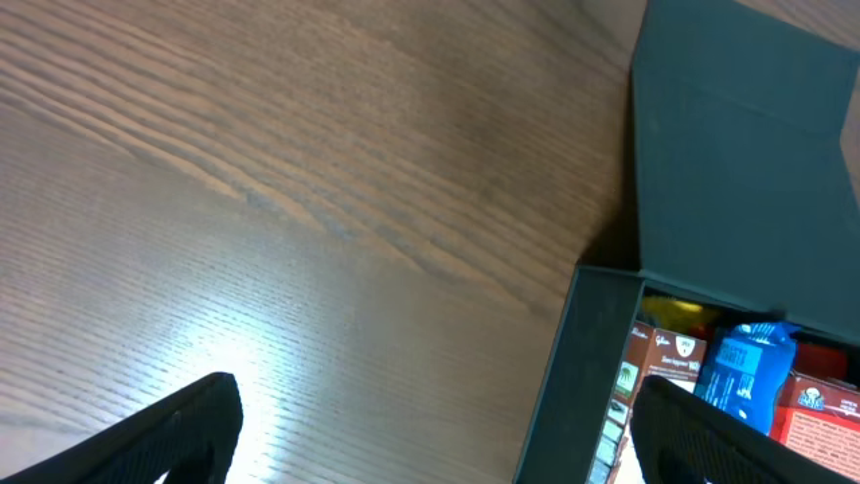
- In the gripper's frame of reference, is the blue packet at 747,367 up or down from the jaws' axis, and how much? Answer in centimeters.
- down 11.4 centimeters
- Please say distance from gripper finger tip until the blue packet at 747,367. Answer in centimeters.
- 26.3 centimeters
